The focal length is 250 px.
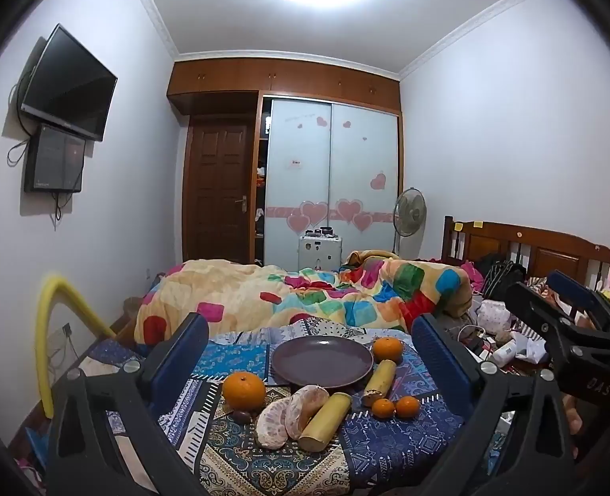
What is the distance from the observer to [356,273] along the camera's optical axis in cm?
134.3

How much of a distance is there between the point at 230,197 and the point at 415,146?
6.947 feet

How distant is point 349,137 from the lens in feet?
7.471

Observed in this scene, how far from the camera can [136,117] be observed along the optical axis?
1.418 meters

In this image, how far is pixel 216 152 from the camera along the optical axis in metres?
2.635

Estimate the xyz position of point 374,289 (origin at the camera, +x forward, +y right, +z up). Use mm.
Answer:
(1071, 315, -190)

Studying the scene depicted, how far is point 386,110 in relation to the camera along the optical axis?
226.5 centimetres

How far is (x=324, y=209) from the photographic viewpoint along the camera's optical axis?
92.65 inches

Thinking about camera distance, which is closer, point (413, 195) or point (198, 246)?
point (413, 195)

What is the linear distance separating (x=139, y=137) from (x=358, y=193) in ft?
7.008

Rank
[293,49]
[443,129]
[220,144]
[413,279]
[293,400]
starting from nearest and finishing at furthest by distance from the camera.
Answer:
1. [293,400]
2. [413,279]
3. [443,129]
4. [293,49]
5. [220,144]

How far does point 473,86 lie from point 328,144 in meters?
1.503

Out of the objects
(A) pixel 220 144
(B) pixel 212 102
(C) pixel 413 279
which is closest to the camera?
(C) pixel 413 279

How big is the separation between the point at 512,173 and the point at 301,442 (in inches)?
65.63

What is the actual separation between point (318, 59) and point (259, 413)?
2848 millimetres

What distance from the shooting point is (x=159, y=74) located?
5.191 feet

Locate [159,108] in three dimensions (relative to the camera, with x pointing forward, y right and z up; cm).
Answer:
(178.9, -143.7, 135.0)

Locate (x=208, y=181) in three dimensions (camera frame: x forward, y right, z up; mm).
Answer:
(2670, -1153, 783)

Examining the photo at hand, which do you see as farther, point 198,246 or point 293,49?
point 198,246

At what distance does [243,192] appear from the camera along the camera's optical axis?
274.9 cm

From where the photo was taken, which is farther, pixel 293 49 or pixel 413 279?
pixel 293 49

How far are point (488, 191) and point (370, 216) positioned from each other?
1278 millimetres

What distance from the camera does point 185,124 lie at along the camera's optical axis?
2.503 meters
